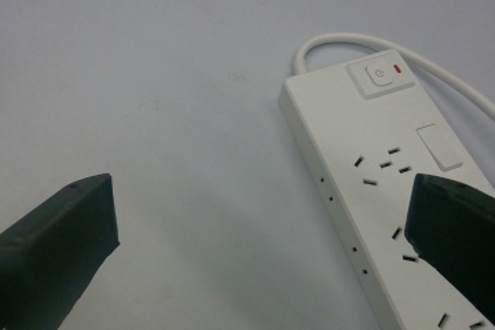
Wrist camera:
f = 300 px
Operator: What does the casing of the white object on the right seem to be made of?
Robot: Hard white plastic
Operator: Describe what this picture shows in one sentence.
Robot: A white power strip with a cord lies on a plain pale surface, with two dark gripper fingers reaching in from the left and right edges.
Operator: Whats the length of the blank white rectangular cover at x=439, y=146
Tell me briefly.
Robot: 29 millimetres or so.
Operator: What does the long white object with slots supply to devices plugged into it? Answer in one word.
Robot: Electricity
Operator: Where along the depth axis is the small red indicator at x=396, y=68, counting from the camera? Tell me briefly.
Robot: Roughly 196 millimetres.
